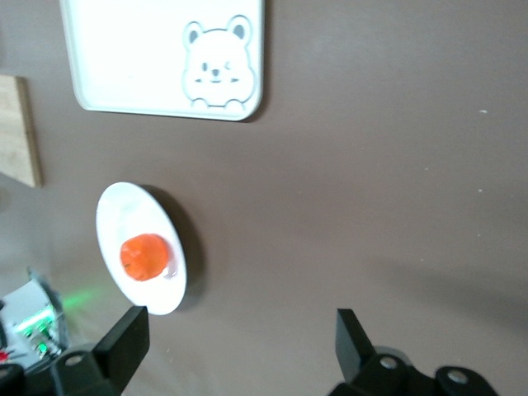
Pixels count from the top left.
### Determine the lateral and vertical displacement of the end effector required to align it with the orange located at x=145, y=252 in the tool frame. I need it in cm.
Aligning the claw with the orange located at x=145, y=252 in the gripper's frame takes 16.6 cm left and 5.5 cm down.

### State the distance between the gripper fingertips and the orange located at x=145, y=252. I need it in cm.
The fingertips are 35.4 cm from the orange located at x=145, y=252.

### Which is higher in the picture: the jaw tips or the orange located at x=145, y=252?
In the picture, the orange located at x=145, y=252 appears higher than the jaw tips.

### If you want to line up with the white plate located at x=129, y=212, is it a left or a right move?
Hmm, left.

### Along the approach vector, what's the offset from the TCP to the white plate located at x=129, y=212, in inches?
14.7 in.

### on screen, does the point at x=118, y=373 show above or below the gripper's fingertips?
The point at x=118, y=373 appears below the gripper's fingertips in the picture.

